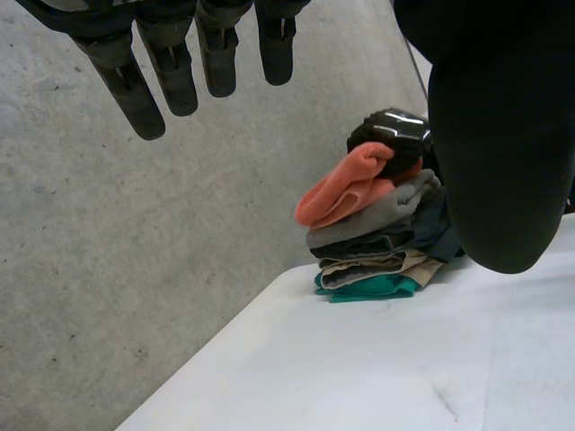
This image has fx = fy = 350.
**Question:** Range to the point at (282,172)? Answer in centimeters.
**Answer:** 106.8 cm.

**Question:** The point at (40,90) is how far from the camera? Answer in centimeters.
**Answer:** 60.5 cm.

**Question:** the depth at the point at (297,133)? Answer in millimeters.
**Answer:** 1179 mm.

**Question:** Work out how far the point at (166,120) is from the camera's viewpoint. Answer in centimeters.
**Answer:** 78.7 cm.

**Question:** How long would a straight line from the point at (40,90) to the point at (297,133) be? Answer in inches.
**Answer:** 29.1 in.

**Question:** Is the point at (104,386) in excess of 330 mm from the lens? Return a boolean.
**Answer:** True

